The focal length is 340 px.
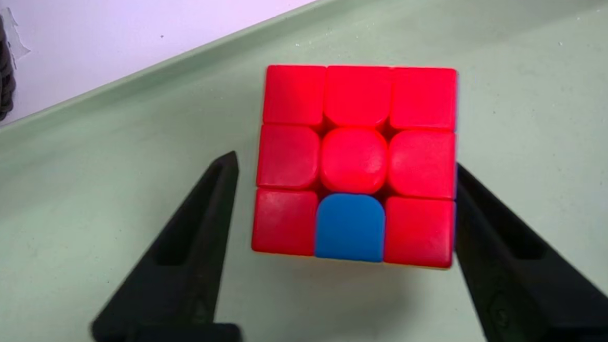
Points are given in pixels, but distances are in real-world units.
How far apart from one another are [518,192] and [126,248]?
0.590ft

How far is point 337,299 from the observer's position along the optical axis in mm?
144

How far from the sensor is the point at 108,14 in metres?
0.185

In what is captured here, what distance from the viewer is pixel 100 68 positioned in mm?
180

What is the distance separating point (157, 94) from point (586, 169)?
0.197 m

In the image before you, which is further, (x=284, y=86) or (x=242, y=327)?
(x=242, y=327)

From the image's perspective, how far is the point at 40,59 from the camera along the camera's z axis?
0.188 meters

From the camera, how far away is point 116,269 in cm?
16.1

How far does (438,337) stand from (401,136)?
9.3 cm

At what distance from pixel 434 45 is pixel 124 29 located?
0.527 ft

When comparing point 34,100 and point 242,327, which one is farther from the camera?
point 34,100

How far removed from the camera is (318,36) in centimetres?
15.9

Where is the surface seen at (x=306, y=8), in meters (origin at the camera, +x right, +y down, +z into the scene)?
(0.001, -0.076, 0.156)

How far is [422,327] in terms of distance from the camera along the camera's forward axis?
0.138 m

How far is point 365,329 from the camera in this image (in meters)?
0.141

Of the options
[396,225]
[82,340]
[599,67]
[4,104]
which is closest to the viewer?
[396,225]

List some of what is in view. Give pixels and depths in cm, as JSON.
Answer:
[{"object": "puzzle cube", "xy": [354, 160], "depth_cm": 9.6}]

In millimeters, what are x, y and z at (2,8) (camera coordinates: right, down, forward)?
(-175, -94, 196)
